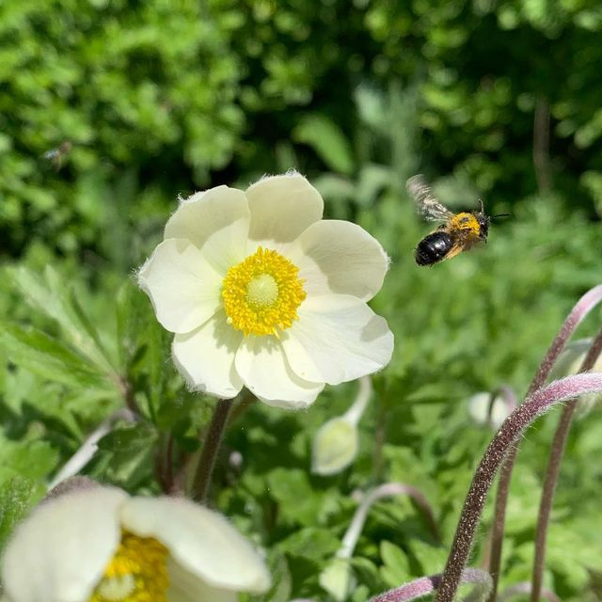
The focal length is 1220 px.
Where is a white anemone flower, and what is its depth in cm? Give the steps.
Position in the image: (268, 293)
Endpoints: (165, 240), (390, 355)
Size in pixels = √((390 - 165)² + (355 - 240)²) = 253 px
True size ≈ 5.2 cm
Depth = focal length · true size / size in pixels = 1220 · 5.2 / 253 = 25.1 cm
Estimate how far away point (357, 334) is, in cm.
25.0
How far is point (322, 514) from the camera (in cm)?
31.1
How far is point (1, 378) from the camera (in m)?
0.305
